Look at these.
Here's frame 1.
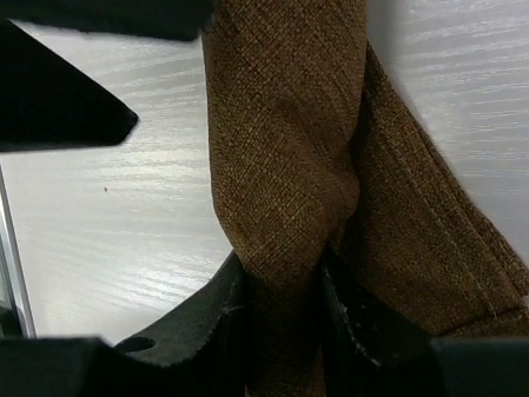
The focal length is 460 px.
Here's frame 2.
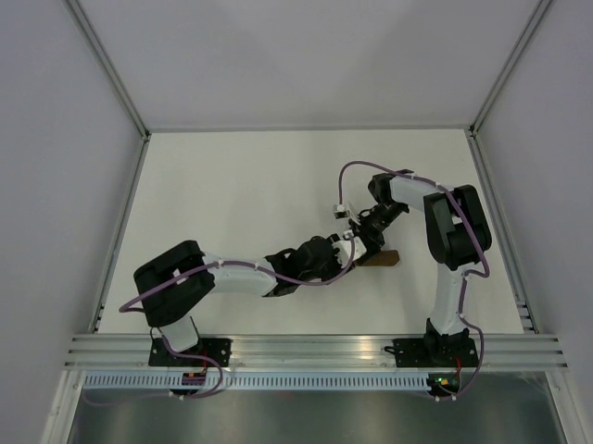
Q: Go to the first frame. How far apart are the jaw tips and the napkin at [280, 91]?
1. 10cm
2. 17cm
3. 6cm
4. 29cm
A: 3
